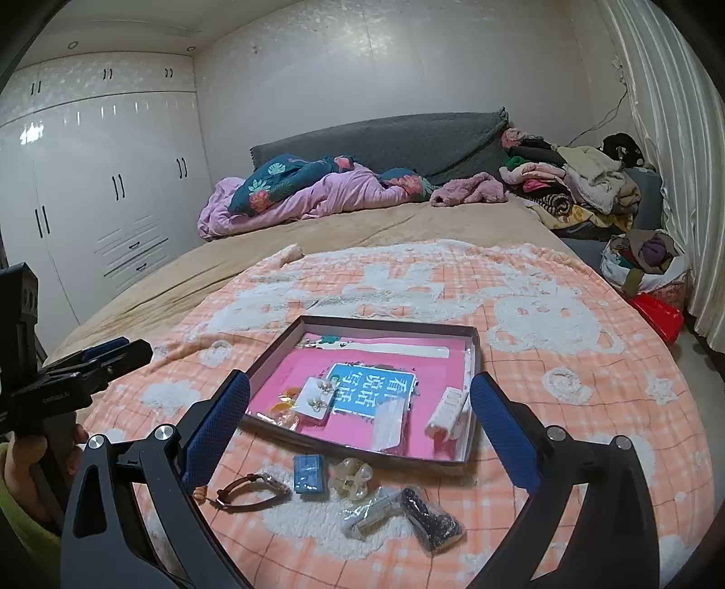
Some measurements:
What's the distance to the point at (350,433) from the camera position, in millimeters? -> 299mm, roughly.
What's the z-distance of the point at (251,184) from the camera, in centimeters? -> 146.1cm.
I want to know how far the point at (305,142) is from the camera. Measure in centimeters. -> Around 203.7cm.
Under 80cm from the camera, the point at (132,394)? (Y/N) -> Y
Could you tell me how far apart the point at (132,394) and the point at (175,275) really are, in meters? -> Looks like 0.851m.
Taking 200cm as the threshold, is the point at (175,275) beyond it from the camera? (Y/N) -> N
